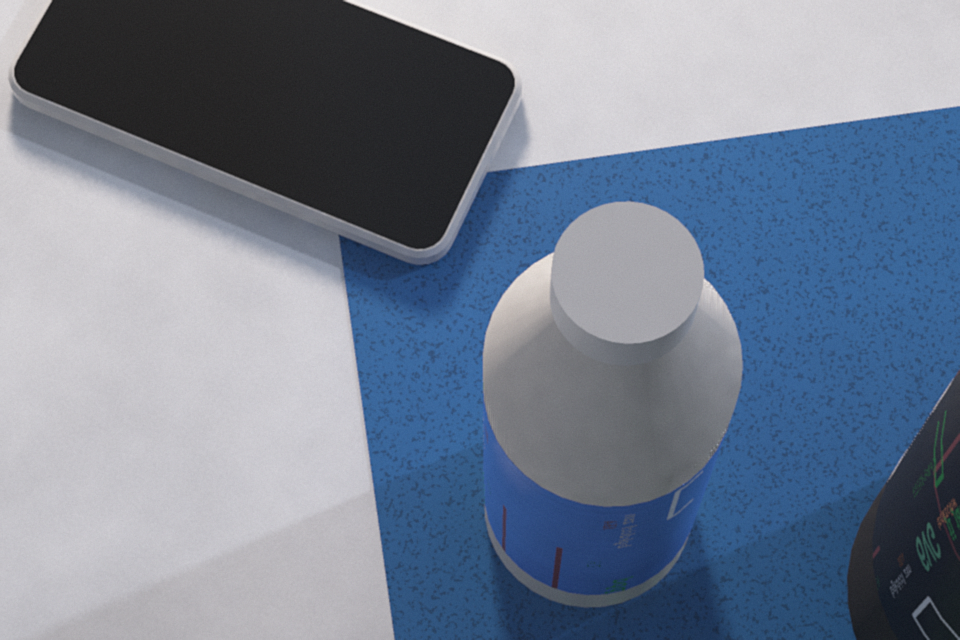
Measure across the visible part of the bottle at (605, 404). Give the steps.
Physical span ≈ 5.5 cm
Edges: (483, 404), (735, 404)
Span in pixels = 735 − 483 = 252 px
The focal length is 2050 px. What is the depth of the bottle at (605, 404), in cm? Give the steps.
Depth = focal length × physical span / span in pixels = 2050 × 5.5 / 252 = 44.7 cm
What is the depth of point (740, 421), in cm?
57.2
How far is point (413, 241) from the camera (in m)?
0.583
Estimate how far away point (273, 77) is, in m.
0.601
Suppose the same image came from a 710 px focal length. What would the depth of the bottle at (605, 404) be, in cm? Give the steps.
Depth = focal length × physical span / span in pixels = 710 × 5.5 / 252 = 15.5 cm
